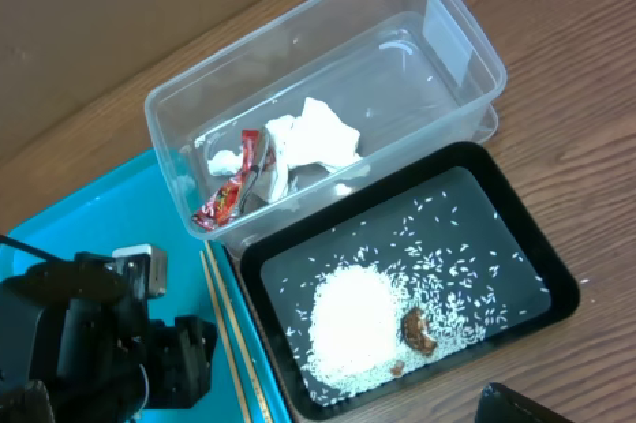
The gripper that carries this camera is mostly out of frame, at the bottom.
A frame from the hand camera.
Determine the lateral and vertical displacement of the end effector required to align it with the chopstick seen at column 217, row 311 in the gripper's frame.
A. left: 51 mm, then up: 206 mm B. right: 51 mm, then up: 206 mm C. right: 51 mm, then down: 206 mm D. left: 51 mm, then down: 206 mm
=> D.
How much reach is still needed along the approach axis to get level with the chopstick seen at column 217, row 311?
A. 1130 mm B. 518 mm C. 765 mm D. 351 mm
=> D.
